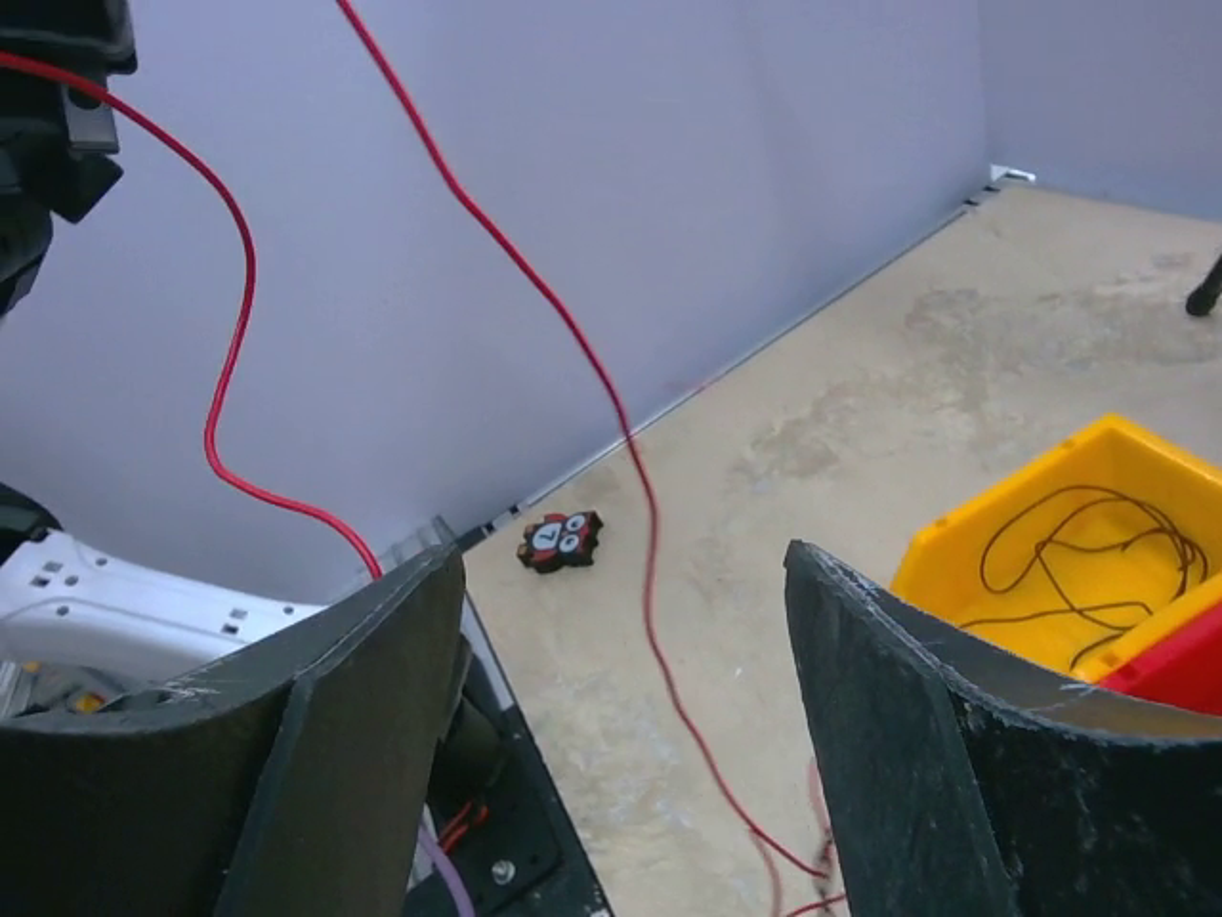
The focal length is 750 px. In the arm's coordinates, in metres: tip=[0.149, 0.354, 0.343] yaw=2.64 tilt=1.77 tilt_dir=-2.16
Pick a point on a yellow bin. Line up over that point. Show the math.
Yellow bin: at (1079, 562)
Where the gripper would land: below the picture
Error right in the picture ≈ 0.170 m
Error up in the picture ≈ 0.222 m
Picture right, in the arm's axes = (cos(yaw), sin(yaw)) = (cos(2.64), sin(2.64)) = (-0.877, 0.481)
Picture up, in the arm's axes = (-sin(yaw), cos(yaw)) = (-0.481, -0.877)
Move = error right × picture right + error up × picture up = 0.170 × (-0.877, 0.481) + 0.222 × (-0.481, -0.877) = (-0.256, -0.113) m
Goal = tip + move = (0.149, 0.354) + (-0.256, -0.113) = (-0.107, 0.241) m
Length of the move = √((-0.256)² + (-0.113)²) = 0.280 m
Lined up already (within 0.02 m)? 0.280 ≥ 0.02, so no
